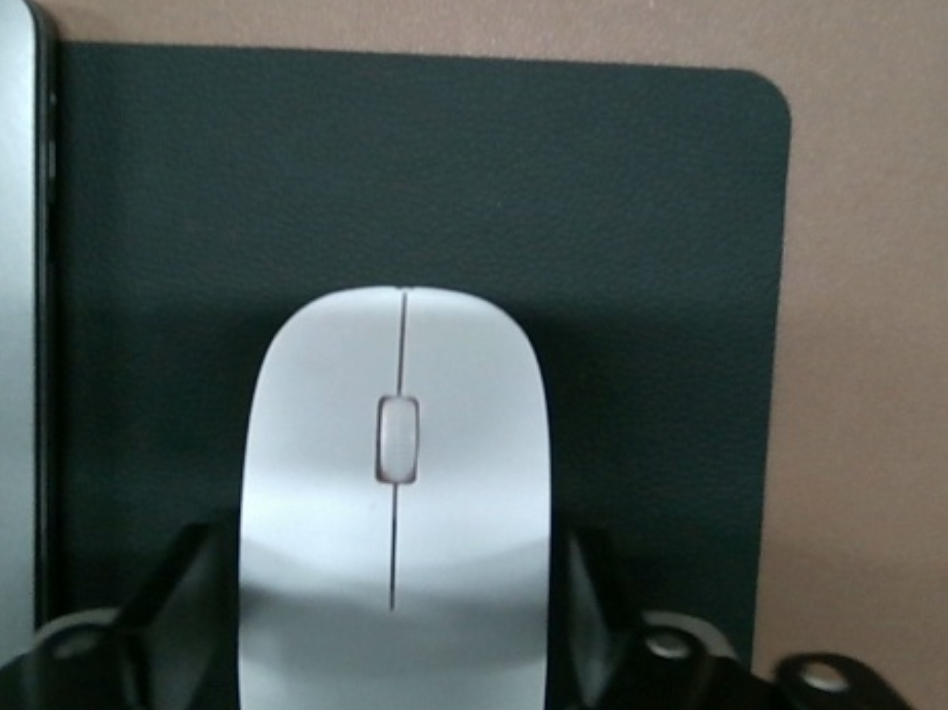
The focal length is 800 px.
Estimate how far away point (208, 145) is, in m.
0.16
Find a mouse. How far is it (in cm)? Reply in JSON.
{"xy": [393, 529], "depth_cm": 14.6}
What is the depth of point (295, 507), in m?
0.15
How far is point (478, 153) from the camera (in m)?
0.16
